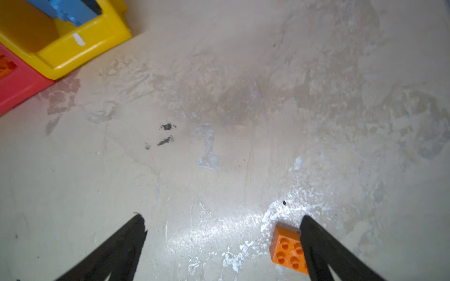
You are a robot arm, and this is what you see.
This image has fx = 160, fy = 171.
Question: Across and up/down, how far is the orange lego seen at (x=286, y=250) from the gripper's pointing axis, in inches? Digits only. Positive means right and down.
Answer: (+2.9, +3.9)

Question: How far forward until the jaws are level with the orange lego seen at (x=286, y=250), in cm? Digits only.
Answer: 4.6

